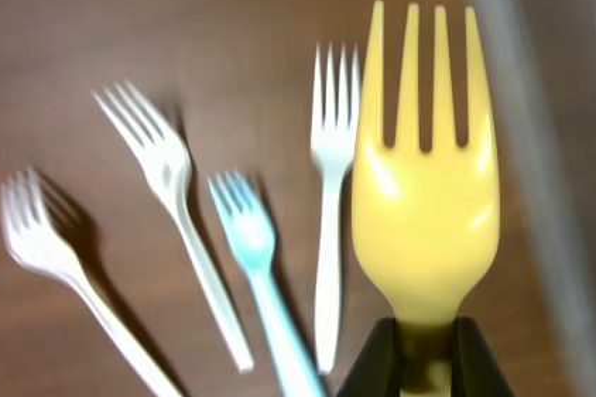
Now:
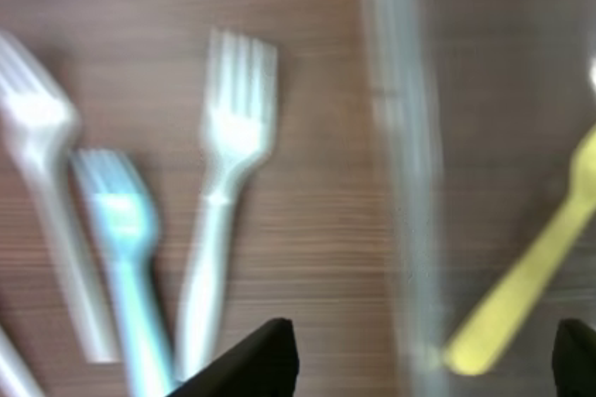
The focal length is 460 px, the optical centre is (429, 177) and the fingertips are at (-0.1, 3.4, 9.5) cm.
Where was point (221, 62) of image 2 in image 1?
[323, 80]
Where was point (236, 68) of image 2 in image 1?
[337, 83]
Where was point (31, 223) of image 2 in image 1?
[164, 257]
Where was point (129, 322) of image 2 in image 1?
[268, 327]
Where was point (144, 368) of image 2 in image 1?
[289, 365]
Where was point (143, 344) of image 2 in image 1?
[284, 344]
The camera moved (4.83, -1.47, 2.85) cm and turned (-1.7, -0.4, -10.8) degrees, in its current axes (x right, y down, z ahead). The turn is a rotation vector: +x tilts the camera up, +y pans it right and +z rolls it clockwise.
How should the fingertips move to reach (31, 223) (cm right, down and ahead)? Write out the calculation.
In image 1: (164, 257)
Lens distortion: small
With the camera's turn undone = (164, 257) rotated by (1.7, 0.4, 10.8) degrees = (160, 192)
Shift in x = 160 - 31 = 129 px
Pixels from centre = 160 - 429 = -269 px
Depth = (focal length * move right - pixels from centre * move ahead) / shift = (460 * 4.83 - (-269) * 2.85) / 129 = (2221.8 - (-766.65)) / 129 = 2988.45 / 129 = 23.2 cm
Right of the camera ≈ -20.4 cm
Down from the camera ≈ 2.4 cm
From the fingertips = (right, down, depth) - fingertips = (-20.4, 2.4, 23.2) - (-0.1, 3.4, 9.5) = (-20.3, -1.0, 13.7) cm
Would the fingertips close on that exact spot? no
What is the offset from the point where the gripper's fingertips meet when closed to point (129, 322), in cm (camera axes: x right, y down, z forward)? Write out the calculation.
In image 1: (268, 327)
Lens distortion: small
With the camera's turn undone = (268, 327) rotated by (1.7, 0.4, 10.8) degrees = (249, 280)
Shift in x = 249 - 129 = 120 px
Pixels from centre = 249 - 429 = -180 px
Depth = (focal length * move right - pixels from centre * move ahead) / shift = (460 * 4.83 - (-180) * 2.85) / 120 = (2221.8 - (-513)) / 120 = 2734.8 / 120 = 22.8 cm
Right of the camera ≈ -15.1 cm
Down from the camera ≈ 7.3 cm
From the fingertips = (right, down, depth) - fingertips = (-15.1, 7.3, 22.8) - (-0.1, 3.4, 9.5) = (-15.0, 3.9, 13.3) cm
Would the fingertips close on that exact spot? no
